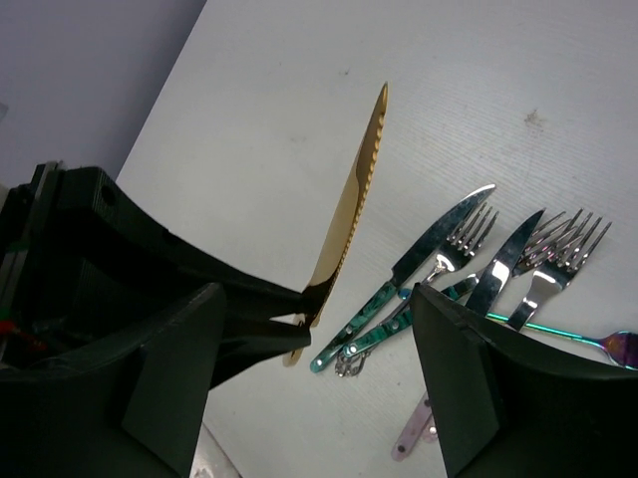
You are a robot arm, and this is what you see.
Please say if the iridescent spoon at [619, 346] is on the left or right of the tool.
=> right
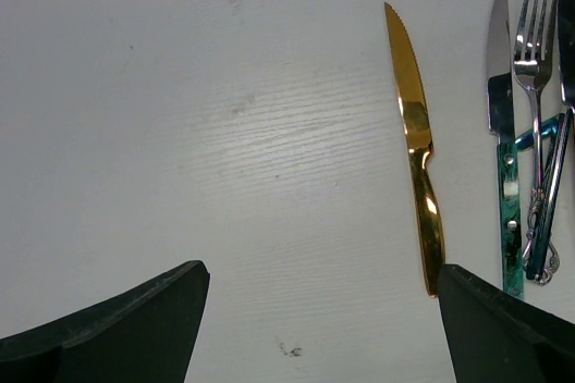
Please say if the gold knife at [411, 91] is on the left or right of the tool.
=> right
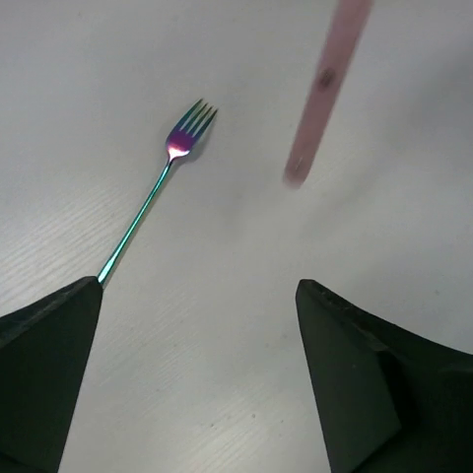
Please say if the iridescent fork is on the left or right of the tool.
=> left
